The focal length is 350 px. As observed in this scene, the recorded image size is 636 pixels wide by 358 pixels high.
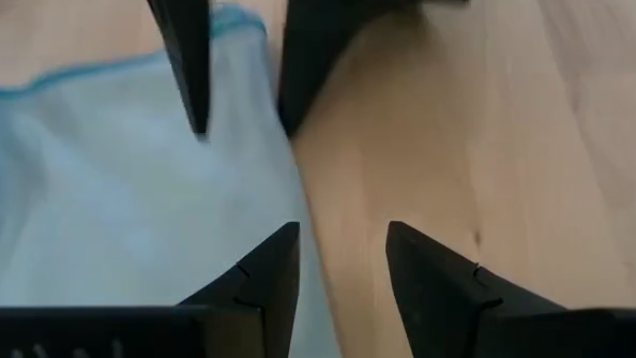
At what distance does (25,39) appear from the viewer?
24.6 cm

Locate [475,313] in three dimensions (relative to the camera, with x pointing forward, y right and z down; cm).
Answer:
(5.8, 2.6, 2.2)

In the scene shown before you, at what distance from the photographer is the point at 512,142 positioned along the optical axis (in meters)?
0.154

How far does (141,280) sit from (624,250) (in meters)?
0.203

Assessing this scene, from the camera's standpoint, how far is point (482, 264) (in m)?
0.138

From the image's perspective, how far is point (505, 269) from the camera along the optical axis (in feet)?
0.446

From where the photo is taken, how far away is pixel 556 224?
0.455 feet

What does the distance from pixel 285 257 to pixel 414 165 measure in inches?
3.74

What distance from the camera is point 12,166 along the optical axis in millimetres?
204

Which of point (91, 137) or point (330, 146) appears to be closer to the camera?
point (330, 146)

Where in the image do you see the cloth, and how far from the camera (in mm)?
[95, 180], 188 mm

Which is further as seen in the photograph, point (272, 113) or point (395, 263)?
point (272, 113)

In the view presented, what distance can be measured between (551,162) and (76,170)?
0.241m

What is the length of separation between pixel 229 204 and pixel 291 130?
48 mm

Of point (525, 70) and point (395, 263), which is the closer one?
point (395, 263)

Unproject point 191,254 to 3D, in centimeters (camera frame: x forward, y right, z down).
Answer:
(16.2, -6.0, 3.6)

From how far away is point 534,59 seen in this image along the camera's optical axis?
166 millimetres

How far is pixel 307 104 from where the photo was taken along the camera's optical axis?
0.176 m
